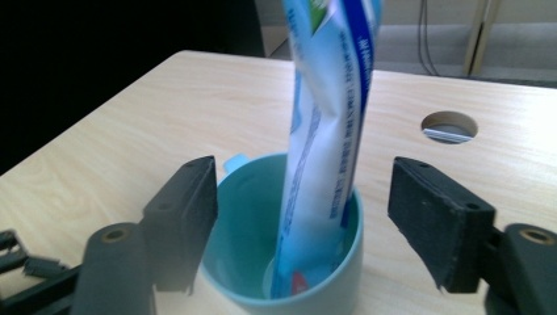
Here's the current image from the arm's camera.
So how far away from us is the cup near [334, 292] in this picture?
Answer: 12.3 cm
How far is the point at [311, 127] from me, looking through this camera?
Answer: 12.1 cm
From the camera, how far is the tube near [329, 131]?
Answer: 11.3 cm
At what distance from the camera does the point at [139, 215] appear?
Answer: 30.8 cm
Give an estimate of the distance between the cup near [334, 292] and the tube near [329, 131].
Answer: 6.9 cm
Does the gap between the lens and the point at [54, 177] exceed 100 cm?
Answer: No
